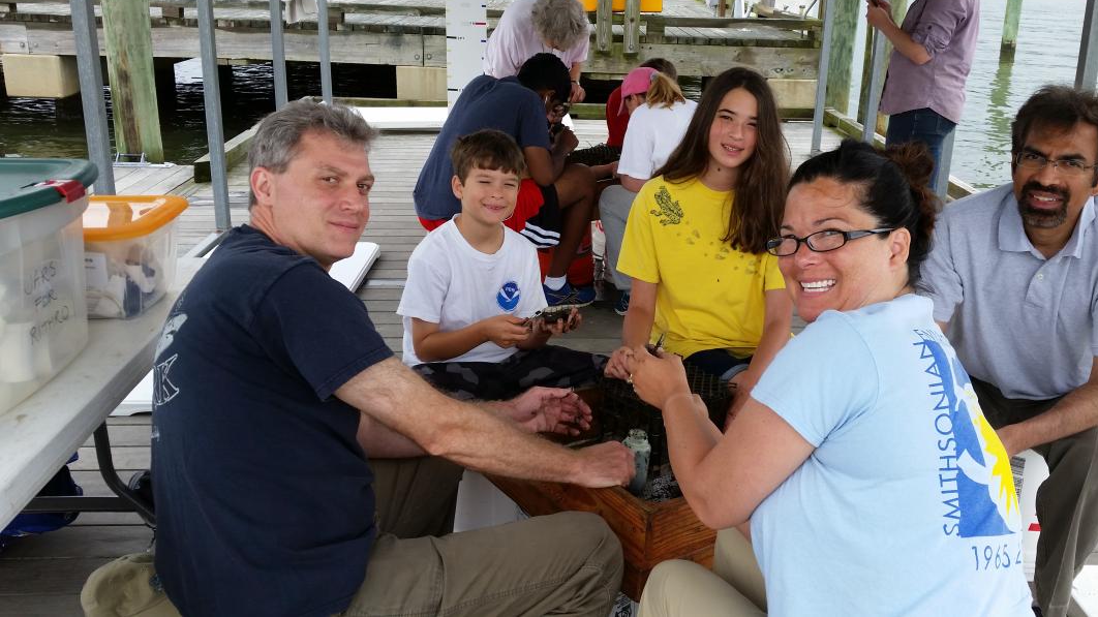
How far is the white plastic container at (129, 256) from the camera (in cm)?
194.8
